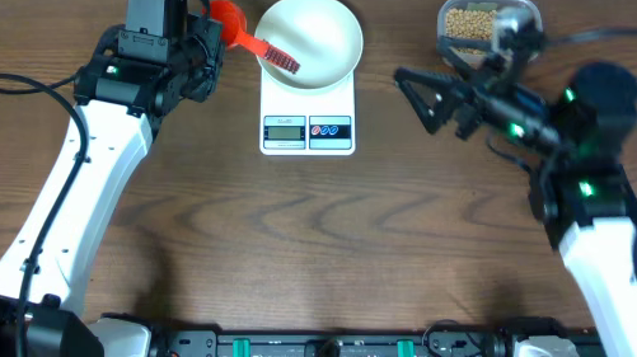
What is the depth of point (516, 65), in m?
0.63
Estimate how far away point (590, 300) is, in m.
0.51
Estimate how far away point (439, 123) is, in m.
0.61
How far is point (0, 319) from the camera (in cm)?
46.7
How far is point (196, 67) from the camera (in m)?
0.65
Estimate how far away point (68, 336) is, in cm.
40.2
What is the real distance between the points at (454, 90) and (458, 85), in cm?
0.7
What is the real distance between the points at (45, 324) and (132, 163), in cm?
16.2
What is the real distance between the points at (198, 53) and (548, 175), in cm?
38.7
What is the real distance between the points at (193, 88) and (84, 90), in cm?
20.3
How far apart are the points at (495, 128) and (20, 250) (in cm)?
47.5
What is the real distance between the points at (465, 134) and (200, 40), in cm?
31.6
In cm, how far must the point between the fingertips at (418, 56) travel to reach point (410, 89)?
6.0
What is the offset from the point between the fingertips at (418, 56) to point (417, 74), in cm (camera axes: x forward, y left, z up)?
-5.5, 1.5, -2.6
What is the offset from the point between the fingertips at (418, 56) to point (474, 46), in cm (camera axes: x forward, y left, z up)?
0.3, -6.6, 1.2
